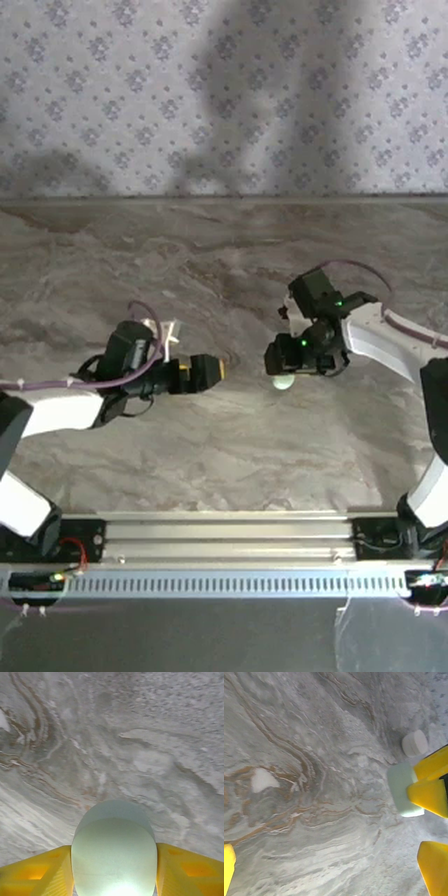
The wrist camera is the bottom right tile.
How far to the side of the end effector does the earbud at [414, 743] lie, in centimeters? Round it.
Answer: Around 15 cm right.
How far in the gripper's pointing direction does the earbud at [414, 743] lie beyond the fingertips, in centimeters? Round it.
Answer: Around 23 cm forward.
